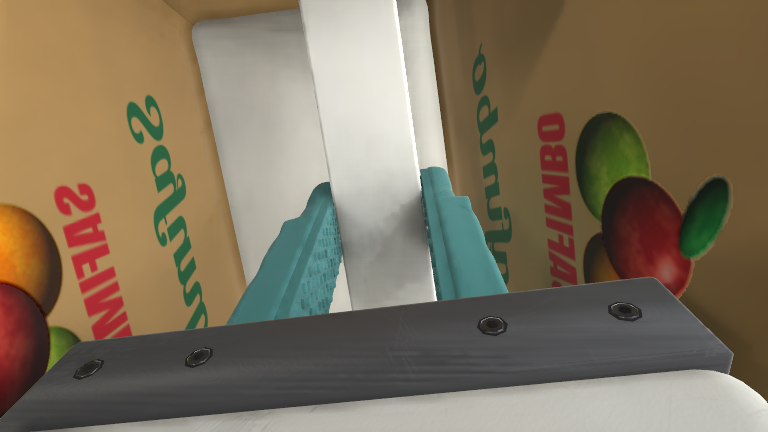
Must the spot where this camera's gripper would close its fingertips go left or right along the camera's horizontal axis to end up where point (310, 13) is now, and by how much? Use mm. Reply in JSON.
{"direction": "left", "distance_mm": 26}

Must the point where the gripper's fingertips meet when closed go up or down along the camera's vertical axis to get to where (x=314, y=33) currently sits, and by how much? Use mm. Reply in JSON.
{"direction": "up", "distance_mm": 59}

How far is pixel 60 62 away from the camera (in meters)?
0.116

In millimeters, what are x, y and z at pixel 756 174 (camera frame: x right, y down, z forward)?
(56, -6, 63)

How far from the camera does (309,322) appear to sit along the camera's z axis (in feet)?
0.248

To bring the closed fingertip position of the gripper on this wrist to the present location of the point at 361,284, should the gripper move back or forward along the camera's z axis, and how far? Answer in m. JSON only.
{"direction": "back", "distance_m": 0.019}

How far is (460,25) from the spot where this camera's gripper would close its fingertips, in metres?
0.087

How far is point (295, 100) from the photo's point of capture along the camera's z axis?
0.794 feet

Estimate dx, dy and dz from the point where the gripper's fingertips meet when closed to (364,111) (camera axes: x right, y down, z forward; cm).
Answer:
(-0.7, -3.2, -3.1)

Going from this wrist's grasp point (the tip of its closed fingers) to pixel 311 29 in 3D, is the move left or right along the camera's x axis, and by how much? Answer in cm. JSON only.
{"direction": "left", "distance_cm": 2.6}

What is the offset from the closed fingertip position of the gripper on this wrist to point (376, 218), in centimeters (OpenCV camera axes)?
(-0.2, 0.8, -2.4)

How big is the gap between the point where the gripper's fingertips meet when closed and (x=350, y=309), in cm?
10.6

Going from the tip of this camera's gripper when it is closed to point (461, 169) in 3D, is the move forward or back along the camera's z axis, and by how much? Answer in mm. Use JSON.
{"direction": "forward", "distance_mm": 41}

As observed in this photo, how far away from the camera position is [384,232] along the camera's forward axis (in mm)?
162

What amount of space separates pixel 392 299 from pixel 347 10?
0.110 metres

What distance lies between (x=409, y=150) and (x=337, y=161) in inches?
1.10

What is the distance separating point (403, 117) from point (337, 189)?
0.037 m

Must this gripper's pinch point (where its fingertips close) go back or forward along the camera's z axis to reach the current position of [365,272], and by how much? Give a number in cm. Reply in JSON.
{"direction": "back", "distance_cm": 2.0}

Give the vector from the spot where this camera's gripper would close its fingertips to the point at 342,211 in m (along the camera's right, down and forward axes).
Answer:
(-0.016, 0.006, -0.024)

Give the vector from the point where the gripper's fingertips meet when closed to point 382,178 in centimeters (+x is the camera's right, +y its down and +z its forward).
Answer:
(0.0, -0.7, -2.7)
